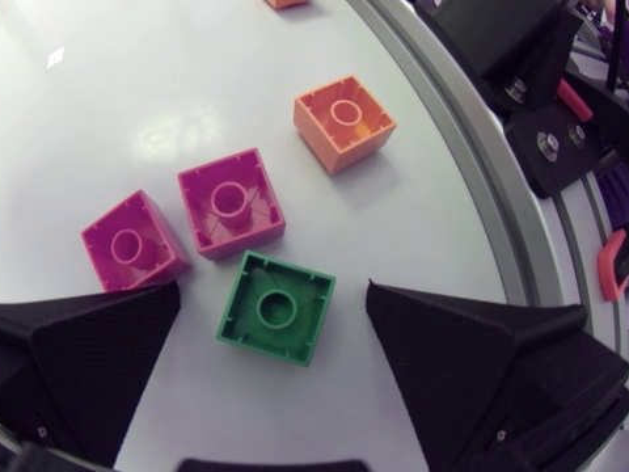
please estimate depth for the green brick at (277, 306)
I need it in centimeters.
10.3 centimeters.
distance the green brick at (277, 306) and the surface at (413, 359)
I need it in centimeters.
5.1 centimeters.
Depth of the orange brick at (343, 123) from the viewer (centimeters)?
11.4 centimeters.
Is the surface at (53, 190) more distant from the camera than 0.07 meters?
Yep.
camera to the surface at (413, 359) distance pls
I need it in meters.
0.077 meters.
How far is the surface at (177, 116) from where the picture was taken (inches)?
5.1 inches.
